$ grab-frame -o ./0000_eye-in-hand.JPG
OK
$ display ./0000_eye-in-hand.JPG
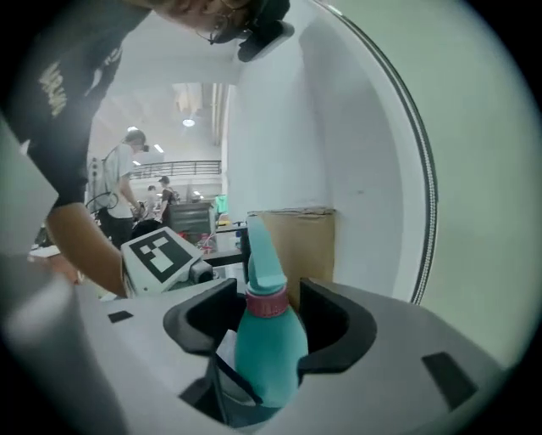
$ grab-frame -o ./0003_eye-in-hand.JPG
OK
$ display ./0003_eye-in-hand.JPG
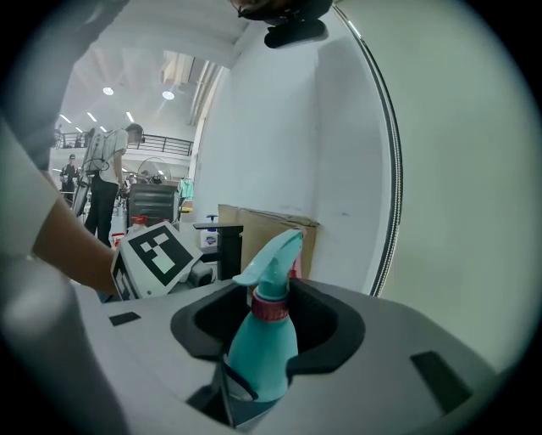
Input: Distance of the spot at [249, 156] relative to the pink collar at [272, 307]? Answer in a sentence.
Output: The distance from the pink collar at [272, 307] to the spot at [249, 156] is 50.6 cm.
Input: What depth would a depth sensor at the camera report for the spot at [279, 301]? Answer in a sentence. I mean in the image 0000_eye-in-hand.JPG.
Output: The spot at [279, 301] sits 7.0 cm from the camera.
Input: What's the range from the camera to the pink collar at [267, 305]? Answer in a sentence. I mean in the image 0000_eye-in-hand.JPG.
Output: The estimated depth of the pink collar at [267, 305] from the camera is 6.8 cm.
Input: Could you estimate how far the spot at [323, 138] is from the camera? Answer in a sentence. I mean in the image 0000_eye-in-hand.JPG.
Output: The depth of the spot at [323, 138] is 19.0 cm.
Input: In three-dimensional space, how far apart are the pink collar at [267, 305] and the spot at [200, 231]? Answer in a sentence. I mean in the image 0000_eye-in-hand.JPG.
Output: The distance of the pink collar at [267, 305] from the spot at [200, 231] is about 158.1 cm.
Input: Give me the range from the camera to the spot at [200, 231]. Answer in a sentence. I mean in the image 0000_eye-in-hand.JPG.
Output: The spot at [200, 231] sits 141.1 cm from the camera.
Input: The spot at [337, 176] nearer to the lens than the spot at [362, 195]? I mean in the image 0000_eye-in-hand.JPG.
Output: nope
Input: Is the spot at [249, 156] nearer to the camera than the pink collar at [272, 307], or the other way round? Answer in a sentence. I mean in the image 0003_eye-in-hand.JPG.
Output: Checking the pink collar at [272, 307] against the spot at [249, 156], the one with less depth is the pink collar at [272, 307].
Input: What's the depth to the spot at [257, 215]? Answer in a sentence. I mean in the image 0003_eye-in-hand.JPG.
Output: The spot at [257, 215] is at a depth of 35.0 cm.
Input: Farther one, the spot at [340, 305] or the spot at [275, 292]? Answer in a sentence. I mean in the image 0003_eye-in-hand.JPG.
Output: Comparing how far the spot at [340, 305] and the spot at [275, 292] are from the camera, the farther is the spot at [275, 292].
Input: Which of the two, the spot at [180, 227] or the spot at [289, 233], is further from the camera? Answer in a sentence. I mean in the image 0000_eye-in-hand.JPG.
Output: Depth comparison of the spot at [180, 227] and the spot at [289, 233]: the farther is the spot at [180, 227].
